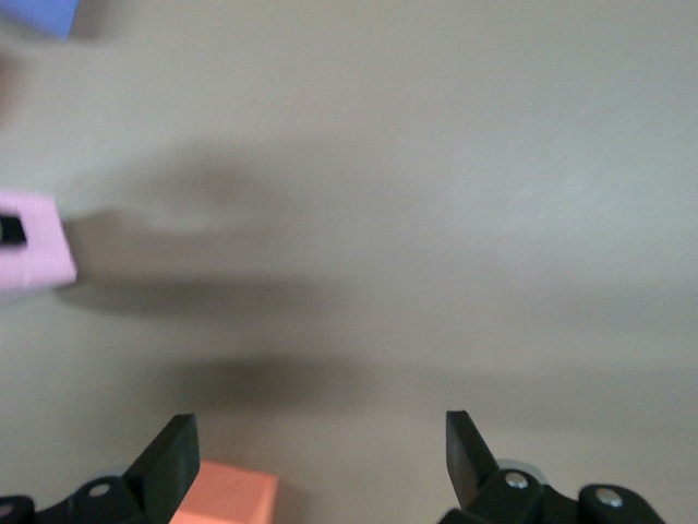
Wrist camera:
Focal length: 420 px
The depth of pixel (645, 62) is 286 millimetres.
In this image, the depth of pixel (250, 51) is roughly 302 millimetres.
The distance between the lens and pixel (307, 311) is 311 millimetres.
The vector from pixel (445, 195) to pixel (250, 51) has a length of 175 millimetres.
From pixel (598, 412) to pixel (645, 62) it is 246 millimetres.
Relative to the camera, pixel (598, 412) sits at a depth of 303 millimetres.
